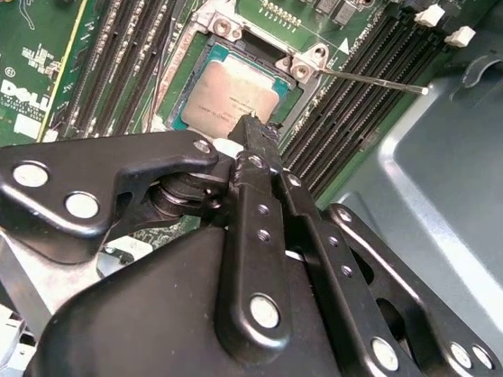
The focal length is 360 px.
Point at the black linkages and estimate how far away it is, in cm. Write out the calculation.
Position in the image: (257, 242)
Endpoints: (222, 257), (284, 257)
Span in the image = 284 - 222 = 62 px
Physical span ≈ 1.4 cm
Depth = focal length × physical span / span in the image = 360 × 1.4 / 62 = 8.1 cm
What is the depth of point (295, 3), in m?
0.173
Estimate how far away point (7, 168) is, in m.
0.067
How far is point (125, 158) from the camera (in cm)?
8.8
